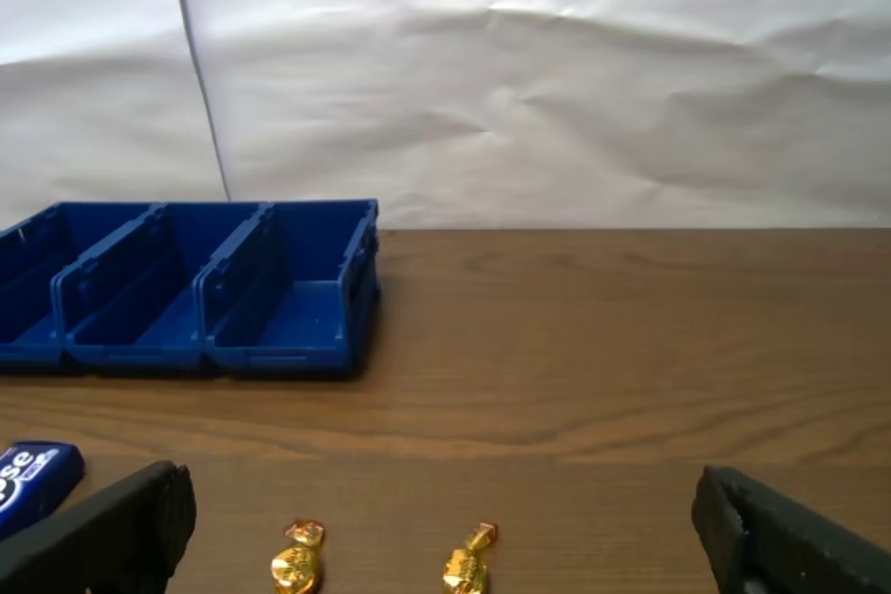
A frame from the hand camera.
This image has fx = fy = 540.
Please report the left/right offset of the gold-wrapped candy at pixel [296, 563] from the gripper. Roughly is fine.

8 cm left.

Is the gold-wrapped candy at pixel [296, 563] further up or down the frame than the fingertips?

Down.

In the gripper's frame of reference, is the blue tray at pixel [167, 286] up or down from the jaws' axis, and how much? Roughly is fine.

13 cm down.

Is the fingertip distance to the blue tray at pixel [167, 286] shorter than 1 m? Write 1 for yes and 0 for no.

1

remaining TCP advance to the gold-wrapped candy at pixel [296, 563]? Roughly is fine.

10 cm.

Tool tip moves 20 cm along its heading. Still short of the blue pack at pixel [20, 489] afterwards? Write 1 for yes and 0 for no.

0

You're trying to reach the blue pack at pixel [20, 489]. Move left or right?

Left.

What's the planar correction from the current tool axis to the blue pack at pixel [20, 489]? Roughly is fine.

22 cm left and 14 cm down.

